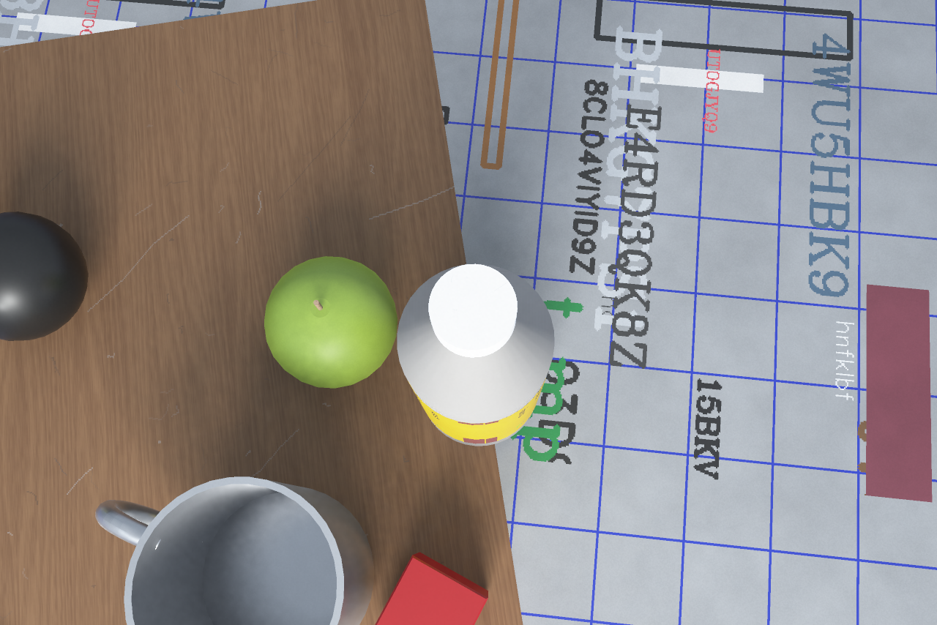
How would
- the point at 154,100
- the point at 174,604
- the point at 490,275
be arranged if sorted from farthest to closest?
the point at 154,100
the point at 174,604
the point at 490,275

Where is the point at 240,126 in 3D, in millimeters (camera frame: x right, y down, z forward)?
(-132, -107, 511)

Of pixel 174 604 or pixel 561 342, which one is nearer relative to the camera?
pixel 174 604

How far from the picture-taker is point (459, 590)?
404mm

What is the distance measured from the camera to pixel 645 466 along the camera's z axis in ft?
1.512

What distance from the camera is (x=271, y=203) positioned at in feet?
1.639

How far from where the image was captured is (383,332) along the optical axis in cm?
43.4

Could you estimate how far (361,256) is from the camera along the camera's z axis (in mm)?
491

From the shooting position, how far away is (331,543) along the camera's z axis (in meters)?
0.363

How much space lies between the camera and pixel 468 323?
0.297 metres

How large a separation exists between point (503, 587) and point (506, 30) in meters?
0.314

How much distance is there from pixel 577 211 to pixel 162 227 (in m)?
0.233

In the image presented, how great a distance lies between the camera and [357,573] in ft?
1.300

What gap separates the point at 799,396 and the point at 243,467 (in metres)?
0.296

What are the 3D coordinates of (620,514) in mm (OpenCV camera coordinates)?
(78, 104, 455)

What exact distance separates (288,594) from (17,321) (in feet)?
0.625

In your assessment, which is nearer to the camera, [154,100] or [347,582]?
[347,582]
